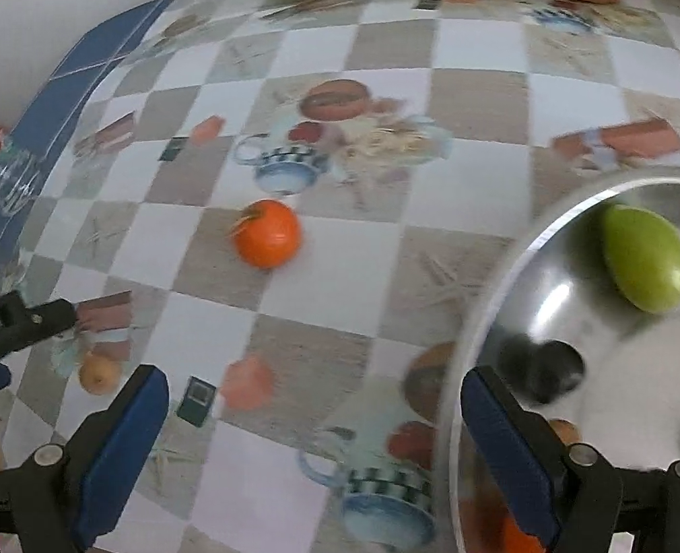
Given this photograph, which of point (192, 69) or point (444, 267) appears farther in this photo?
point (192, 69)

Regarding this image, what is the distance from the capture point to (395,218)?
0.723 feet

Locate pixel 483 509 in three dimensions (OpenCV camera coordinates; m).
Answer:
(0.058, 0.092, 0.138)

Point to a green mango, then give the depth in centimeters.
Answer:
[646,256], 13.9 centimeters

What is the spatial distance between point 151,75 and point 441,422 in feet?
1.356

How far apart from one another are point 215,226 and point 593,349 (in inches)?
8.96

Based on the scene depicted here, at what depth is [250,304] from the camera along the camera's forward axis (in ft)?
0.737

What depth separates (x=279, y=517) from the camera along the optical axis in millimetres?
171

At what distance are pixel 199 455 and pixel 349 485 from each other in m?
0.082

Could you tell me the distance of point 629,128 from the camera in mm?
195

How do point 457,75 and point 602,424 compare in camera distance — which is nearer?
point 602,424

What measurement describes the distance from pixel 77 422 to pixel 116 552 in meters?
0.093

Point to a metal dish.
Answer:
(473, 356)

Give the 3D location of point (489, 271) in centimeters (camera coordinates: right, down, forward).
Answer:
(7.3, -0.2, 19.3)

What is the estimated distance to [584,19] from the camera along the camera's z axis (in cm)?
23.7

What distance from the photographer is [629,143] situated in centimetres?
19.2

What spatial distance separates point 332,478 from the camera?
0.570ft

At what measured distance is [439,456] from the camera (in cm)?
13.7
